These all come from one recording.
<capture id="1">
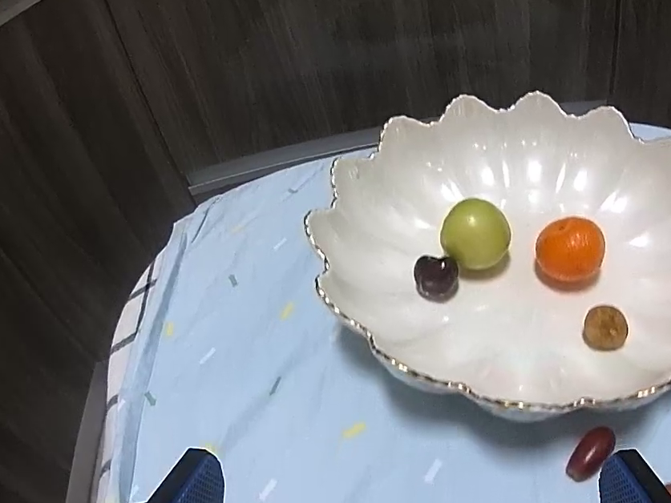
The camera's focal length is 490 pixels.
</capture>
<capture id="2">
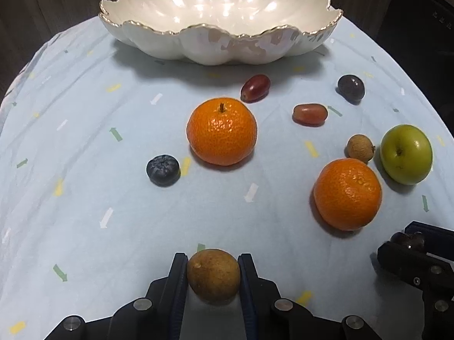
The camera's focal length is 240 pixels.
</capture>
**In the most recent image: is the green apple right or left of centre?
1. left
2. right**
2

